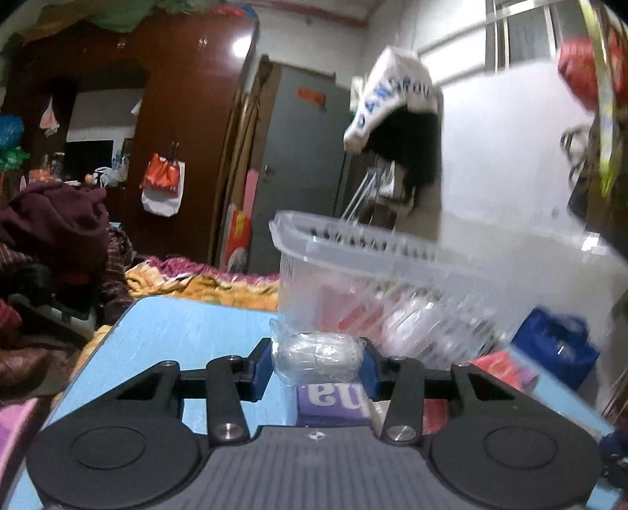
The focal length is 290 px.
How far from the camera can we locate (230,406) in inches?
2.89

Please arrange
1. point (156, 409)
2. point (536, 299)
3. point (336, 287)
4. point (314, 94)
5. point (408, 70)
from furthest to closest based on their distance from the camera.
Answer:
1. point (314, 94)
2. point (408, 70)
3. point (536, 299)
4. point (336, 287)
5. point (156, 409)

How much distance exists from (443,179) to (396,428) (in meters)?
1.387

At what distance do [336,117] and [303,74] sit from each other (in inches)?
20.99

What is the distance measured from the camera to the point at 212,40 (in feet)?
5.510

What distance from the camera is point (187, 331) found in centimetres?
28.2

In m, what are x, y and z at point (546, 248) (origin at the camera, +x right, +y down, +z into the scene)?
(0.712, -0.092, 0.681)

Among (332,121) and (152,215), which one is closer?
(152,215)

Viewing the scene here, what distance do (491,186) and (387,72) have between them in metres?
0.672

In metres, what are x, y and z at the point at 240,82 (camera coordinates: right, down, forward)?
(-0.622, -1.668, 2.030)

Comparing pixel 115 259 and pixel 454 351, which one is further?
pixel 115 259

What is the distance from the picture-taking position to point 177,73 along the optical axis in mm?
1723

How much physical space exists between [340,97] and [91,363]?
2853 millimetres

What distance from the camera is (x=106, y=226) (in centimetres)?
73.5

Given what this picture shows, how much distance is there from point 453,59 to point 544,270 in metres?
1.184

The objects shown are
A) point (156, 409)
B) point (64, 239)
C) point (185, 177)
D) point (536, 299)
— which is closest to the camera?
point (156, 409)

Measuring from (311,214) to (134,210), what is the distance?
1593mm

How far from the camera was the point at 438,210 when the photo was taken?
4.086ft

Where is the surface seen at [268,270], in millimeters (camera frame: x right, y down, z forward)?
(-430, -81, 2743)

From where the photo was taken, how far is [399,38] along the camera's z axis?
1614 mm

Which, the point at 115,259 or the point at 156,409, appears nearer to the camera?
the point at 156,409

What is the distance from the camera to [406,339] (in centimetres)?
22.6

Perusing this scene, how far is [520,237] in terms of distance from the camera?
789 millimetres
